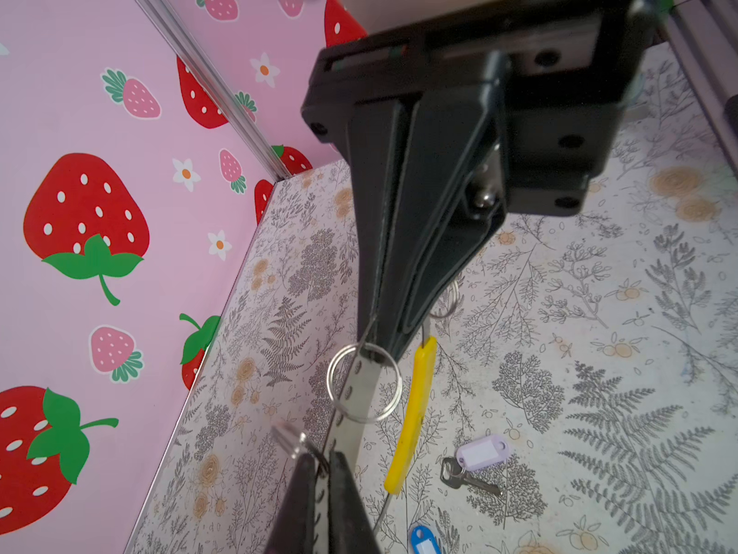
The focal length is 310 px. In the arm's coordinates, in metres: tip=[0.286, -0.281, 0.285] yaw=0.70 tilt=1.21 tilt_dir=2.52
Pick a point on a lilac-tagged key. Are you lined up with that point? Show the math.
Lilac-tagged key: at (488, 451)
Where the gripper would land if lowered straight down: (489, 521)
Offset right in the image ≈ 0.016 m
Offset up in the image ≈ 0.051 m
Image right, in the arm's axes = (cos(yaw), sin(yaw)) = (cos(0.70), sin(0.70)) = (0.765, 0.644)
Image up, in the arm's axes = (-sin(yaw), cos(yaw)) = (-0.644, 0.765)
Move = offset right · image right + offset up · image up = 0.016 · (0.765, 0.644) + 0.051 · (-0.644, 0.765) = (-0.021, 0.049) m
Goal = tip + move = (0.286, -0.281) + (-0.021, 0.049) = (0.265, -0.232) m
Length of the move = √((-0.021)² + 0.049²) = 0.053 m
Lined up (within 0.02 m)? 0.053 ≥ 0.02, so no
